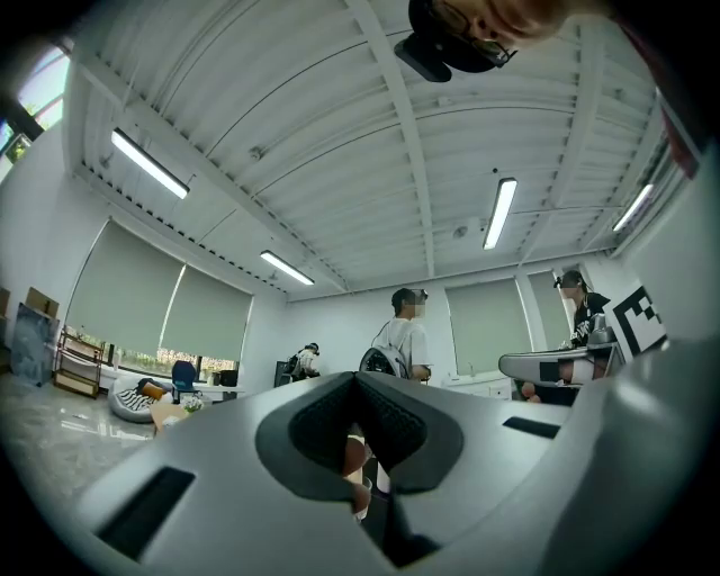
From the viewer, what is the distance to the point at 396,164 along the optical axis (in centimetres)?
136.1

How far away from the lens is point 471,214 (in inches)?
71.88

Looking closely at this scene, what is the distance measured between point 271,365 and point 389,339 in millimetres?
3712

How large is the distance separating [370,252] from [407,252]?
0.60 metres

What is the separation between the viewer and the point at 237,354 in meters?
3.02

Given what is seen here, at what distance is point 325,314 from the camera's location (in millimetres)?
3772

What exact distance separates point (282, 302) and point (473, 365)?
14.453 ft

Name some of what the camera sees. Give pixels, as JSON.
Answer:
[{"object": "pale handle", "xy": [358, 474]}]

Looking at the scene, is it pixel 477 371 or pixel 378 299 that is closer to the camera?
pixel 477 371

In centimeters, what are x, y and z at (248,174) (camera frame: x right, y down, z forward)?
(-112.0, -116.4, 138.0)

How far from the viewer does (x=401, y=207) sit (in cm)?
183.9

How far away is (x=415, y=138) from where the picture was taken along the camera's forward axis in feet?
3.28

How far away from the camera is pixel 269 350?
360.7cm

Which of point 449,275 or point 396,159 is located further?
point 449,275

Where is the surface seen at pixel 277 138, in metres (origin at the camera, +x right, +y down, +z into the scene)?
(-0.682, -1.281, 1.098)

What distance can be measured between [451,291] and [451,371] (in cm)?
145.5

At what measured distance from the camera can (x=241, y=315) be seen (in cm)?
323.8

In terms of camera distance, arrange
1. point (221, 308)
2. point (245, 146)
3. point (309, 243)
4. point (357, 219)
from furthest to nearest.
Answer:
1. point (221, 308)
2. point (309, 243)
3. point (357, 219)
4. point (245, 146)
